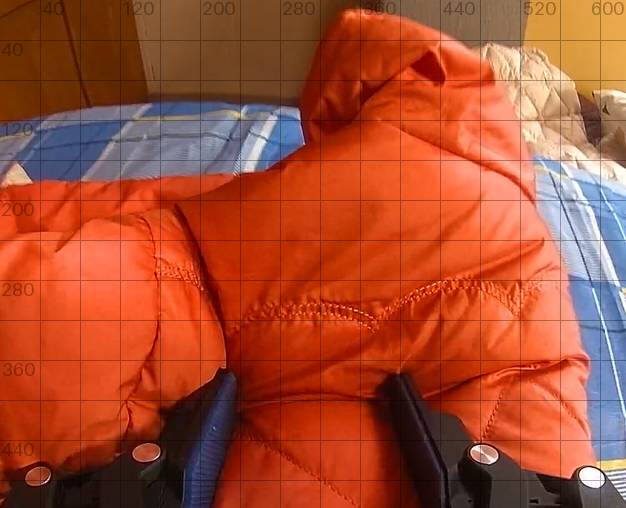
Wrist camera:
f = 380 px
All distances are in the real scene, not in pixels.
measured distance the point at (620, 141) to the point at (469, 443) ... 91.8 centimetres.
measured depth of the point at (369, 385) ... 10.8 centimetres.
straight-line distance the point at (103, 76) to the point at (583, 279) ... 146.2 centimetres.
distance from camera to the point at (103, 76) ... 111.7 centimetres.
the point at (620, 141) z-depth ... 63.1 centimetres.
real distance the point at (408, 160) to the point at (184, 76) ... 154.8 centimetres.
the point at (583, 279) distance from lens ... 26.6 centimetres.
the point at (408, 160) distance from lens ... 12.4 centimetres.
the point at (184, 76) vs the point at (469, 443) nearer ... The point at (469, 443).
